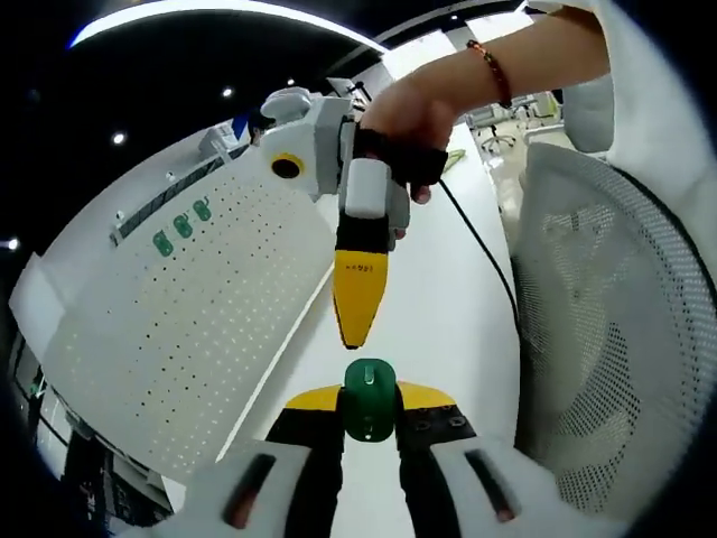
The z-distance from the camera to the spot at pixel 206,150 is 2274 mm.
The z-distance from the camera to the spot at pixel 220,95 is 2232 mm.
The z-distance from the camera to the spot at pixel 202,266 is 349 mm.
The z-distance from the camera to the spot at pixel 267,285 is 459 mm.
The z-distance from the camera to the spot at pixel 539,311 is 210 mm.
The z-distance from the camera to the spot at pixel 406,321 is 348 mm.
